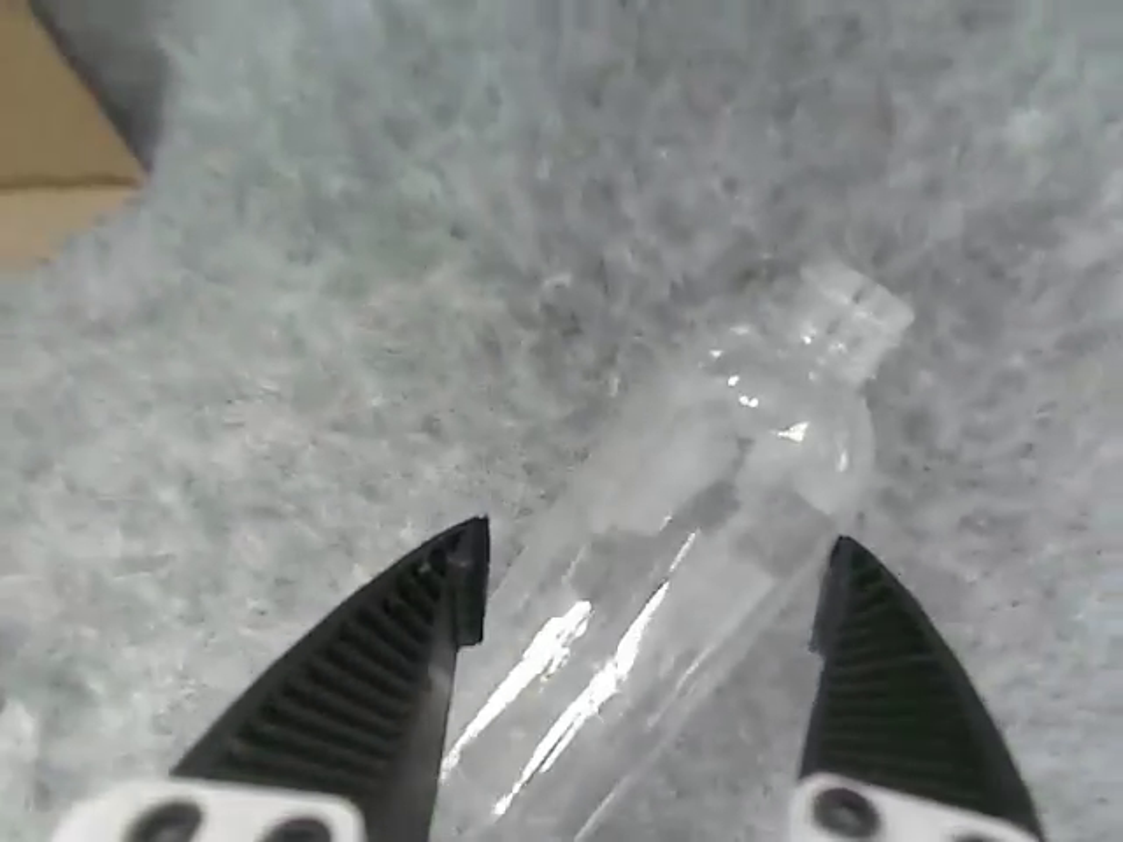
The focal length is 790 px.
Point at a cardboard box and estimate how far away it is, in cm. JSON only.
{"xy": [67, 171], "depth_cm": 13.1}
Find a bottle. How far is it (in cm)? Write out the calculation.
Position in the image: (720, 490)
Edges: (563, 495), (756, 632)
Span in the image = sqrt((756 - 563)^2 + (632 - 495)^2) = 237 px
Physical span ≈ 5.2 cm
Depth = focal length * physical span / span in the image = 790 * 5.2 / 237 = 17.3 cm
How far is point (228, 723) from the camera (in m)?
0.084
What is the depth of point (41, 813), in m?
0.198
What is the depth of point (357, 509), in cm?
16.9
